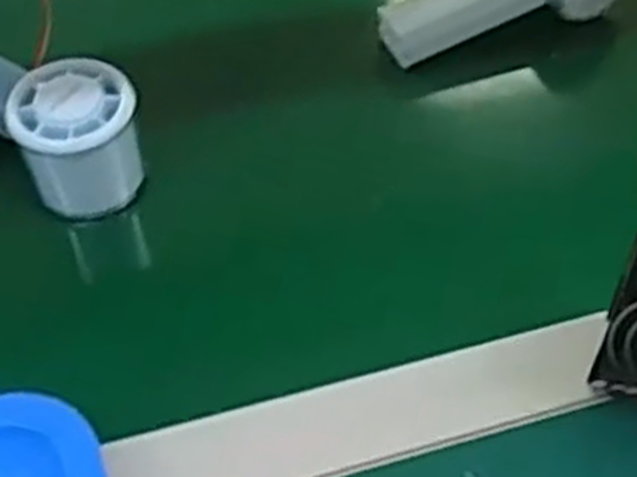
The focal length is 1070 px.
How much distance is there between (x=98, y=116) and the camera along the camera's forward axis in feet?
1.66

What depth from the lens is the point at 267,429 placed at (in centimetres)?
47.1

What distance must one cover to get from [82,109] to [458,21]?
0.21 m

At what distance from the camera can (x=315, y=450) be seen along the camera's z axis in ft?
1.53

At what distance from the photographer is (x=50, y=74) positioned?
0.52 m

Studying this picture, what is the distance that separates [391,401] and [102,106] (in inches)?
7.54

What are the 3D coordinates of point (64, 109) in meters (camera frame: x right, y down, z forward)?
(-0.116, -0.060, 0.507)

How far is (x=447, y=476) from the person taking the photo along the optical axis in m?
0.46

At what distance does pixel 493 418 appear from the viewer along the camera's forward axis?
0.48m

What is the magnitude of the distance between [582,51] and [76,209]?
1.036 feet

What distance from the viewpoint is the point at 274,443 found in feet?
1.53

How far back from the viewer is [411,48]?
59.3 centimetres

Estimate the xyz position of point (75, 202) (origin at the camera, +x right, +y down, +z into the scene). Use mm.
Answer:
(-118, -18, 539)

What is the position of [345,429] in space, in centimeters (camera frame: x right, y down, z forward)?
(1.2, 8.4, 47.6)

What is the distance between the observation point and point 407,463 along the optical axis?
18.14 inches
